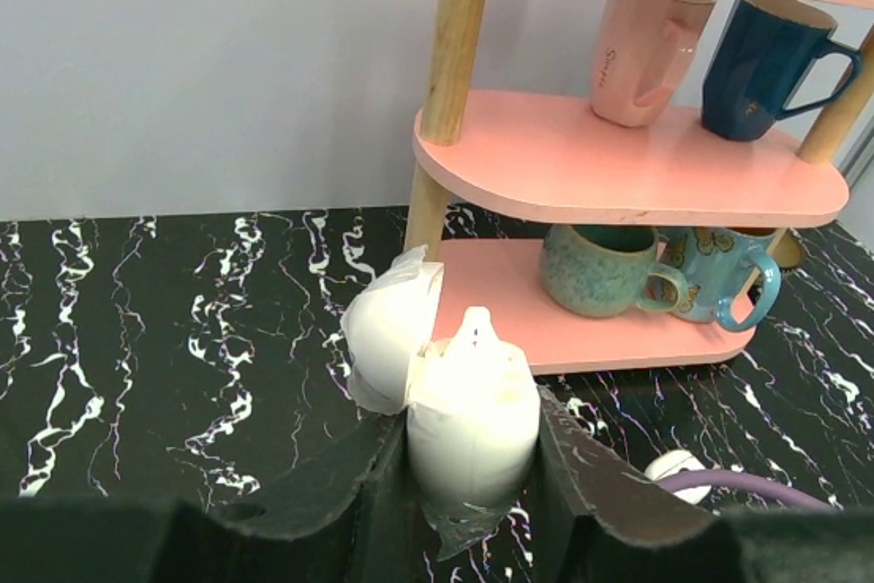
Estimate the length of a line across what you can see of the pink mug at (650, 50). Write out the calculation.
Physical size ≈ 7.7 cm
Opposite edges: (600, 34), (690, 64)
Apparent size = √((690 − 600)² + (64 − 34)²) = 95 px
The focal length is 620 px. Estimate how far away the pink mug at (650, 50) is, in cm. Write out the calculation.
Distance = focal length × physical size ÷ apparent size = 620 × 7.7 ÷ 95 = 50.3 cm
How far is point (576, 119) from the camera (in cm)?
53.8
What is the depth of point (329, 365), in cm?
53.9
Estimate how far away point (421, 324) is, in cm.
11.0
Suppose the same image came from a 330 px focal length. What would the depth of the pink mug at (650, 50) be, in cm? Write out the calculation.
Distance = focal length × physical size ÷ apparent size = 330 × 7.7 ÷ 95 = 26.7 cm
